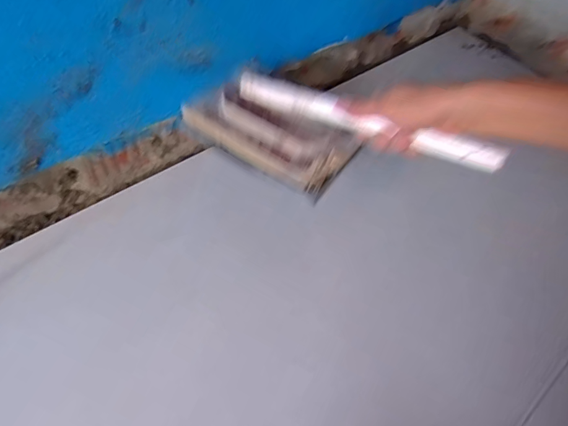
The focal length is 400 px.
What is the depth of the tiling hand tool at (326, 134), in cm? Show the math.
Opposite edges: (224, 84), (498, 169)
True span parallel to the image plane: about 35.7 cm
Apparent span = sqrt((498 - 224)^2 + (169 - 84)^2) = 287 px
Distance from the camera = focal length * true span / apparent span = 400 * 35.7 / 287 = 49.8 cm
